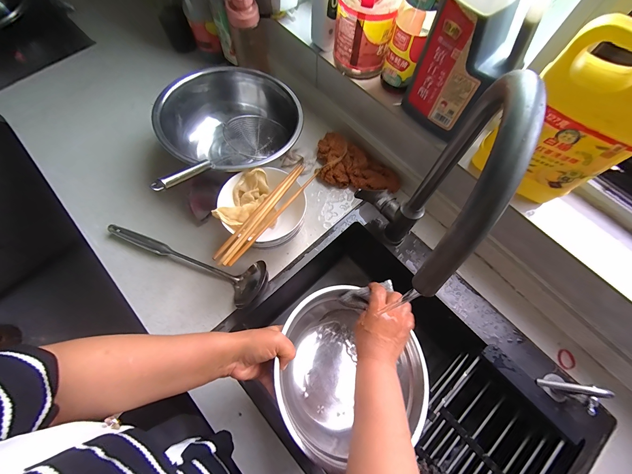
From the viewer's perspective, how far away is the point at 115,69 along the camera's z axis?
81.1 centimetres

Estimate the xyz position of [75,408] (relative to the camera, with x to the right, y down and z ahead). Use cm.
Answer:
(-25.4, 18.1, 28.5)

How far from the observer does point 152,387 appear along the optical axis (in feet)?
1.042

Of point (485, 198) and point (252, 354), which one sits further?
point (252, 354)

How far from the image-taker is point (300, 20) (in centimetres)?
64.0

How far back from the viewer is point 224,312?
20.52 inches

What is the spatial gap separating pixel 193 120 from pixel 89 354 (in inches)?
19.75

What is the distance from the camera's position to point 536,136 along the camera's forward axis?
162 millimetres

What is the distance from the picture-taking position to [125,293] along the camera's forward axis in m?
0.537

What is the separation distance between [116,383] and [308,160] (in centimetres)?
51.8

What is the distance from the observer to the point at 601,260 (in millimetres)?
445

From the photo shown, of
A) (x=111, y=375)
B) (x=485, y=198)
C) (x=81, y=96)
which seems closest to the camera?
(x=485, y=198)

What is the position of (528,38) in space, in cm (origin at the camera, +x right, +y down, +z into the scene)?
(26.9, -25.1, 34.1)

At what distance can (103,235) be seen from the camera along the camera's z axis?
576mm

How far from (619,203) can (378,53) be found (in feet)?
1.559

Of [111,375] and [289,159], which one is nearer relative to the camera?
[111,375]

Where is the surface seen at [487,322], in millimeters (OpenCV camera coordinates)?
(334, 167, 525)

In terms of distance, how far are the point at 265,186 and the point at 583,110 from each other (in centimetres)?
46.2

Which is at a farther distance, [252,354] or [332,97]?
[332,97]

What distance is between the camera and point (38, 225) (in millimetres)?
1138

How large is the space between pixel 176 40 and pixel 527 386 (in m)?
1.166

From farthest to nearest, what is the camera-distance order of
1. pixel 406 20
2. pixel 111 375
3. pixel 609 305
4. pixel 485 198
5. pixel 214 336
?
pixel 609 305 > pixel 406 20 > pixel 214 336 > pixel 111 375 > pixel 485 198

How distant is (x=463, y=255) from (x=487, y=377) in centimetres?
52.7
